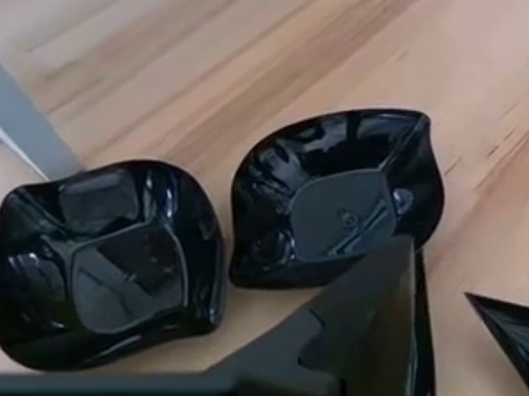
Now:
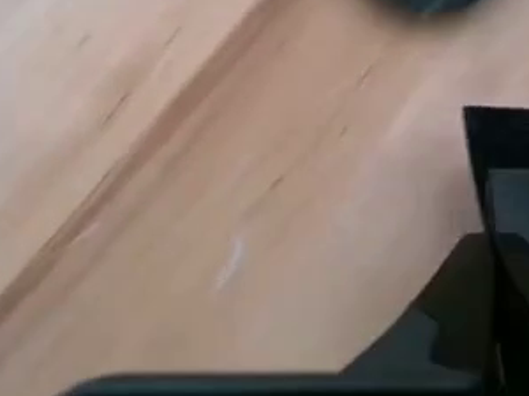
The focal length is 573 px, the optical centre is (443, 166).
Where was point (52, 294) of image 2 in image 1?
out of view
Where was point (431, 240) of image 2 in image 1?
out of view
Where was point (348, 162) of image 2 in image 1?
out of view
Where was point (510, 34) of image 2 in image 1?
out of view
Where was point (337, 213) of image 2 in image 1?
out of view
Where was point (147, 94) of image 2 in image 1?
out of view
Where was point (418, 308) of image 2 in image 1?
on the gripper
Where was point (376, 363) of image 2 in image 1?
on the gripper
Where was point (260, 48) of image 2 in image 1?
out of view
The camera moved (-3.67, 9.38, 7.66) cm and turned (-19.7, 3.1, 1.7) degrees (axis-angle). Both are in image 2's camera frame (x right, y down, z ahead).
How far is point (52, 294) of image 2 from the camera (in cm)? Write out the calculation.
Match in image 1: out of view, so can't triangulate
Depth ≈ 12.3 cm
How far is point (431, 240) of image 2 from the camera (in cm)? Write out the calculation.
Match in image 1: out of view, so can't triangulate
Depth ≈ 13.4 cm
